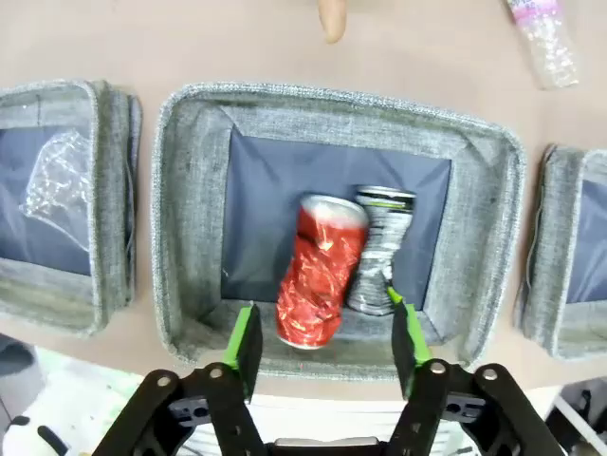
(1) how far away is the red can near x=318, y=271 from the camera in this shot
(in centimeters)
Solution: It's roughly 26 centimeters from the lens.
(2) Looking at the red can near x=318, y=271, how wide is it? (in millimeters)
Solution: Looks like 49 millimeters.
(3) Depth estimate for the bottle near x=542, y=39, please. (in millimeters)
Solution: 253 millimeters, roughly.
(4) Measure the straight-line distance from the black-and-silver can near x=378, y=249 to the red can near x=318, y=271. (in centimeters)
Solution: It's about 6 centimeters.
